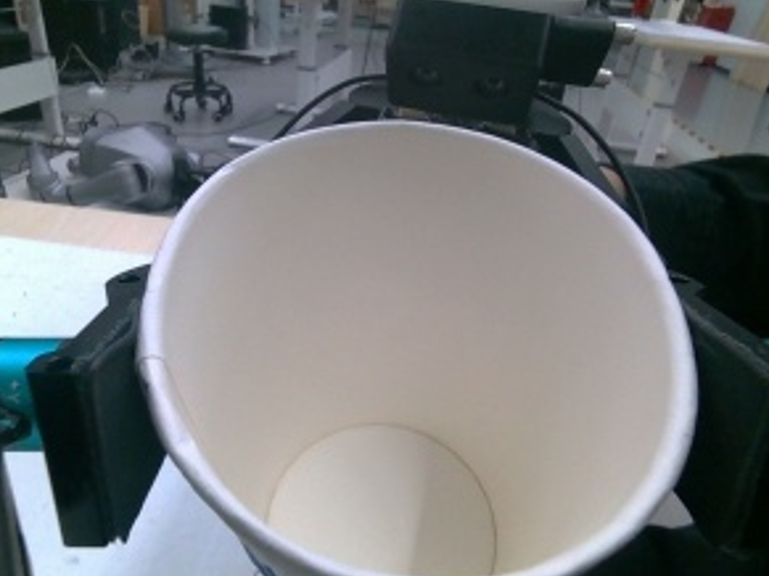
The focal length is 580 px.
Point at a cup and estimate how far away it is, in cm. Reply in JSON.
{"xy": [405, 318], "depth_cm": 13.4}
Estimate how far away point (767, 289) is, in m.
0.319
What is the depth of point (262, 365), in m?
0.117
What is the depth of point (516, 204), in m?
0.104
